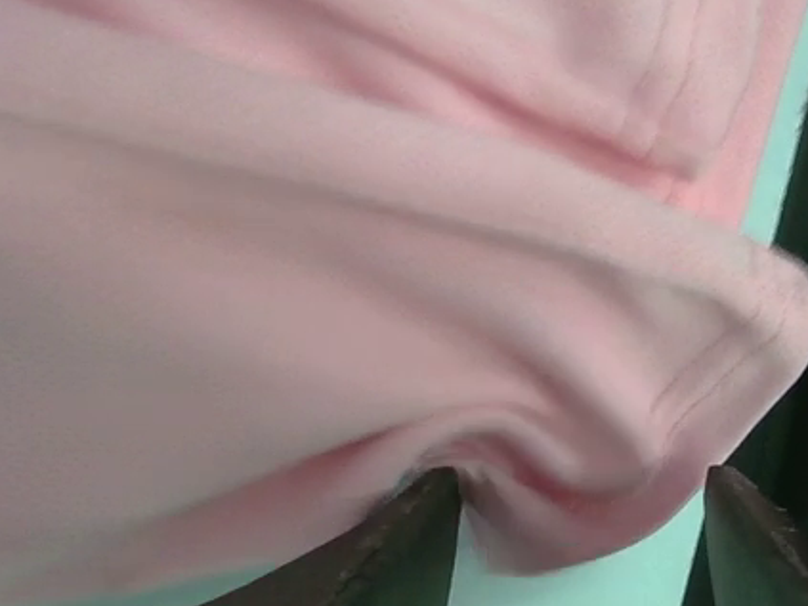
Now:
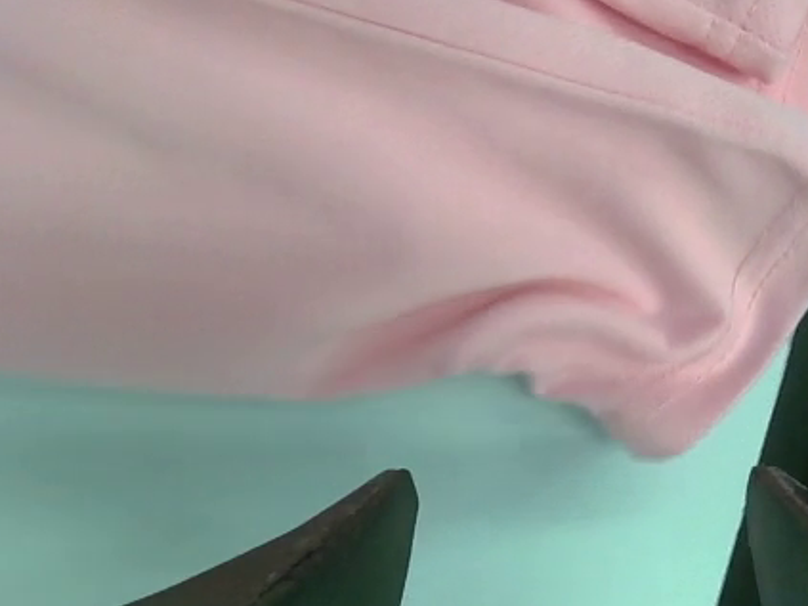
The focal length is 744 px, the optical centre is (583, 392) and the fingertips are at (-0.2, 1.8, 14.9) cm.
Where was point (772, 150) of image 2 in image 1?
[706, 287]
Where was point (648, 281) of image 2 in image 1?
[555, 407]
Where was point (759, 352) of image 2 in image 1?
[679, 488]
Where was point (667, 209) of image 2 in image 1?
[576, 337]
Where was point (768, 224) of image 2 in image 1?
[695, 357]
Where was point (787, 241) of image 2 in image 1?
[716, 377]
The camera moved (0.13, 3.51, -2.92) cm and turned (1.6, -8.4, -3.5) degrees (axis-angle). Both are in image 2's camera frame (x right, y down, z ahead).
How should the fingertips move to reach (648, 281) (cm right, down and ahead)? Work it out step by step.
Match in image 1: (555, 407)
Lens distortion: small
Corrected for the turn = (555, 407) rotated by (-1.6, 8.4, 3.5) degrees = (663, 430)
Shift in y = 430 - 281 = 149 px
Pixels from centre = 430 - 392 = 38 px
Depth = (focal length * move down - pixels from centre * move ahead) / shift = (744 * 3.51 - 38 * (-2.92)) / 149 = (2611.44 - (-110.96)) / 149 = 2722.4 / 149 = 18.3 cm
Right of the camera = (x - centre x) * depth / focal length = (648 - 583) * 18.3 / 744 = 1.6 cm
Down from the camera = (y - centre y) * depth / focal length = (281 - 392) * 18.3 / 744 = -2.7 cm
Offset = (right, down, depth) - fingertips = (1.6, -2.7, 18.3) - (-0.2, 1.8, 14.9) = (1.8, -4.5, 3.4) cm
Would the fingertips close on that exact spot? no
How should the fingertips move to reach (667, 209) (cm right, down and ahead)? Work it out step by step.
Match in image 1: (576, 337)
Lens distortion: small
Corrected for the turn = (576, 337) rotated by (-1.6, 8.4, 3.5) degrees = (688, 360)
Shift in y = 360 - 209 = 151 px
Pixels from centre = 360 - 392 = -32 px
Depth = (focal length * move down - pixels from centre * move ahead) / shift = (744 * 3.51 - (-32) * (-2.92)) / 151 = (2611.44 - 93.44) / 151 = 2518 / 151 = 16.7 cm
Right of the camera = (x - centre x) * depth / focal length = (667 - 583) * 16.7 / 744 = 1.9 cm
Down from the camera = (y - centre y) * depth / focal length = (209 - 392) * 16.7 / 744 = -4.1 cm
Offset = (right, down, depth) - fingertips = (1.9, -4.1, 16.7) - (-0.2, 1.8, 14.9) = (2.1, -5.9, 1.8) cm
Would the fingertips close on that exact spot? no
